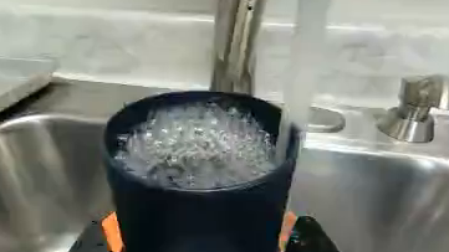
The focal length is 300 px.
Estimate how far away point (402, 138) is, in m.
0.312
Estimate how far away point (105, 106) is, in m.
0.375
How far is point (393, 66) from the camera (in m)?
0.368
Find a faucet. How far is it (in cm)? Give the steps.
Pixel: (408, 122)
Opposite edges: (400, 140), (439, 74)
Apparent size = sqrt((439 - 400)**2 + (140 - 74)**2) = 77 px
Real size ~ 7.3 cm
Depth = focal length * real size / apparent size = 300 * 7.3 / 77 = 28.4 cm
